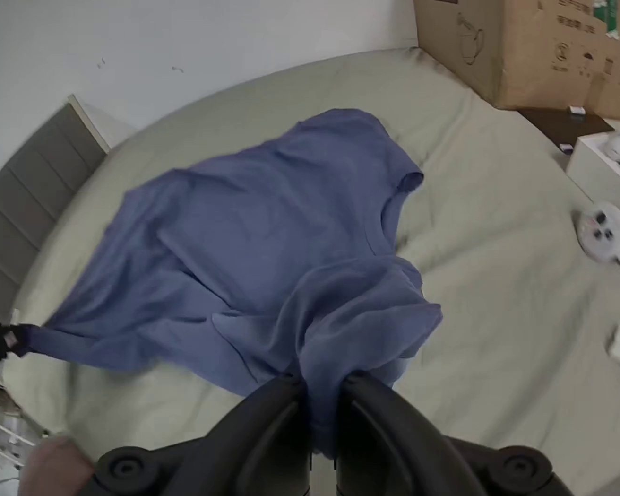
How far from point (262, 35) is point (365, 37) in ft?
1.23

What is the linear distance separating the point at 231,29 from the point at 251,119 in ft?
1.75

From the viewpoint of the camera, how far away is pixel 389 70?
613 millimetres

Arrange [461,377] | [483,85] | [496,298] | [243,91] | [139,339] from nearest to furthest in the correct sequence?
[461,377] → [496,298] → [139,339] → [483,85] → [243,91]

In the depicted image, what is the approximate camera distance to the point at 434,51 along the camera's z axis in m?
0.63

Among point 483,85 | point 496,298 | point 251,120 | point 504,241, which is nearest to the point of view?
point 496,298

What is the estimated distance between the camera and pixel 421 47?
2.394 ft

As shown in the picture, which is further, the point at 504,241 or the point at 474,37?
the point at 474,37

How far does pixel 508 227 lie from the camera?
246 mm

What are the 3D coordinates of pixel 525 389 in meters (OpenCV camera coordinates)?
(0.179, 0.119, 0.155)

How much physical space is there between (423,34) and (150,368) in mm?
1121

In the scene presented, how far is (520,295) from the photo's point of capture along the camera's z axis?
0.661 feet

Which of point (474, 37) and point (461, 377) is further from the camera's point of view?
point (474, 37)

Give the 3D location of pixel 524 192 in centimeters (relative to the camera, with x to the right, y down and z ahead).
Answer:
(27.3, -7.2, 26.5)

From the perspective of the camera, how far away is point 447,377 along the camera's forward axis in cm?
18.5

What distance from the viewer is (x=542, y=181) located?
0.27 metres

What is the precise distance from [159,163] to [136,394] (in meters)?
0.57

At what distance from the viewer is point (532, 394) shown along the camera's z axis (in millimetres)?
150

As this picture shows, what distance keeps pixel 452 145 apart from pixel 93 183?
1.17 metres

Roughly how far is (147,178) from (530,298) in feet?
2.53

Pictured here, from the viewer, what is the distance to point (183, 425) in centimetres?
21.8

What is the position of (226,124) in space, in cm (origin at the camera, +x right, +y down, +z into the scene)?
(-21.9, -31.9, 62.9)

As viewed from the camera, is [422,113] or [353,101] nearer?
[422,113]
